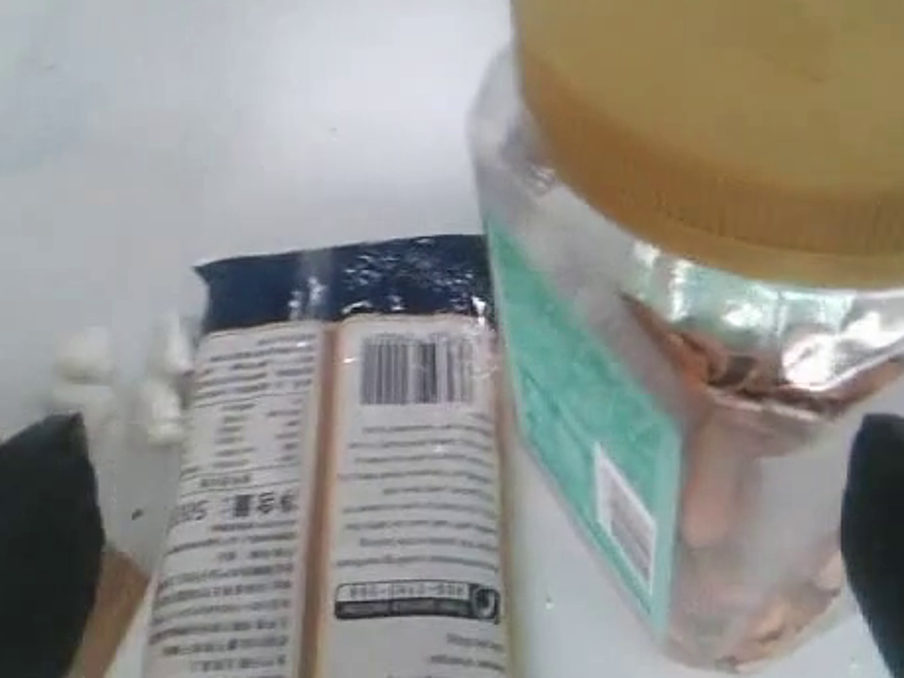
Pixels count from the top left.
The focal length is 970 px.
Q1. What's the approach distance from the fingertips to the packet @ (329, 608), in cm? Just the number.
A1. 7.7

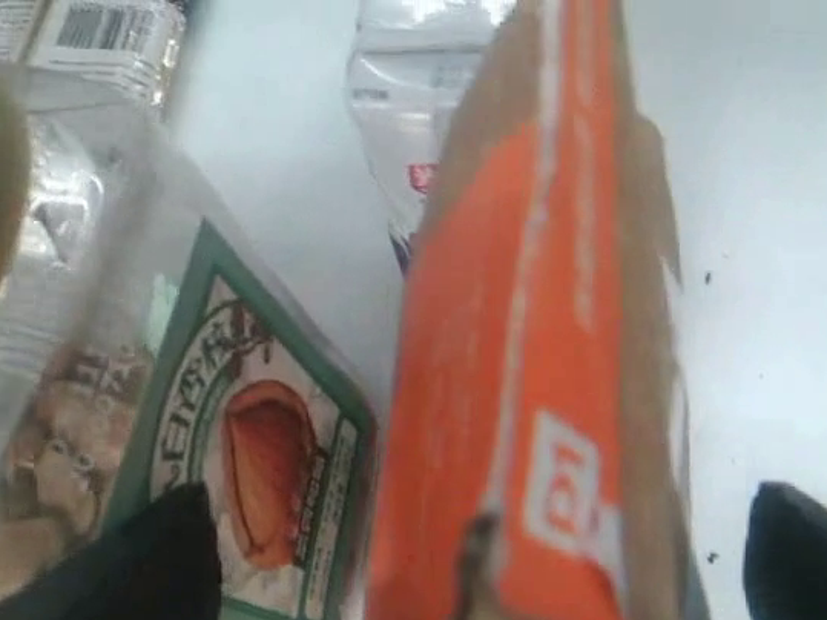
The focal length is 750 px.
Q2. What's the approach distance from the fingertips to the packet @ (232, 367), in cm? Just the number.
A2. 1.3

